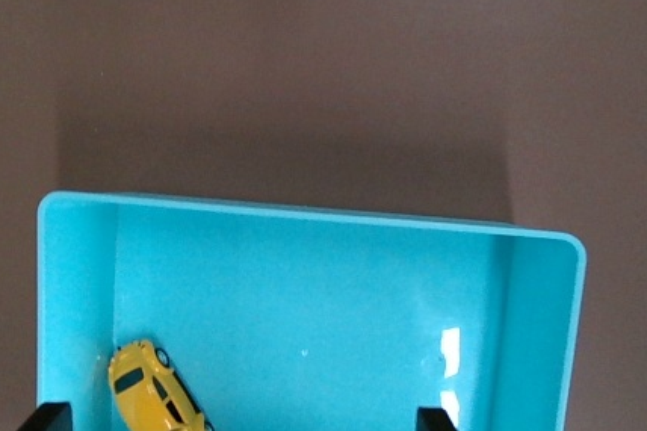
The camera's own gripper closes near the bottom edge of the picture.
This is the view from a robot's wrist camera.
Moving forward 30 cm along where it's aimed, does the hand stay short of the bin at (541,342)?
No.
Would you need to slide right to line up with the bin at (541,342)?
Yes.
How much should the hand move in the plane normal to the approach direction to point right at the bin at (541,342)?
Right 17.6 cm, then down 5.1 cm.
